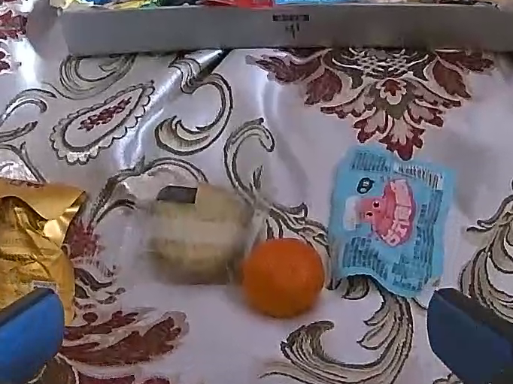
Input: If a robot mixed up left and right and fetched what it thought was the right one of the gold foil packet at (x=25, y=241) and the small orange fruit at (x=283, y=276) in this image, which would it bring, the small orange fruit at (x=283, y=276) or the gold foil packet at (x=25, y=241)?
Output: The gold foil packet
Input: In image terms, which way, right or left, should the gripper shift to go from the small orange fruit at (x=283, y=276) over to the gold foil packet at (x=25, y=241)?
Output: Left
